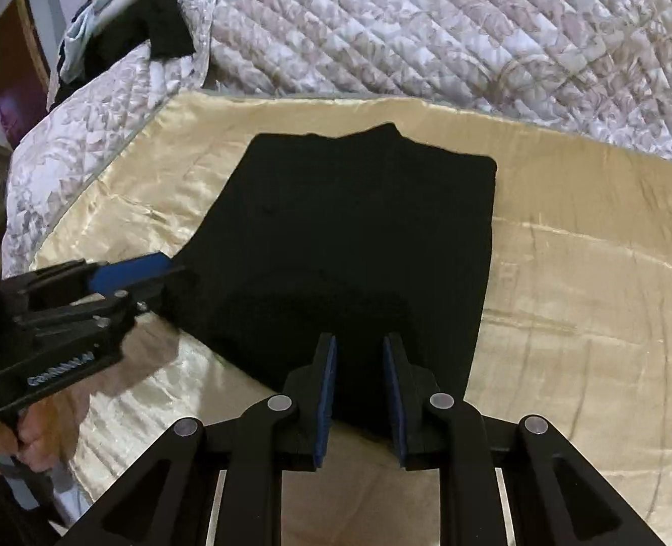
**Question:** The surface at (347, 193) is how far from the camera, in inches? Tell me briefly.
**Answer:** The surface at (347, 193) lies at roughly 7 in from the camera.

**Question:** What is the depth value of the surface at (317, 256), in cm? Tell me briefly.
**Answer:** The range from the camera to the surface at (317, 256) is 16 cm.

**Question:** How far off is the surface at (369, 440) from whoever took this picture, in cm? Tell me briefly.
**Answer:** The surface at (369, 440) appears at a camera distance of 12 cm.

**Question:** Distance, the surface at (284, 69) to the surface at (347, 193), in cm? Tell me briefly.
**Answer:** Measured in 3D, the distance from the surface at (284, 69) to the surface at (347, 193) is 33 cm.

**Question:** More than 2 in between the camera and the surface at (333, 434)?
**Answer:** yes

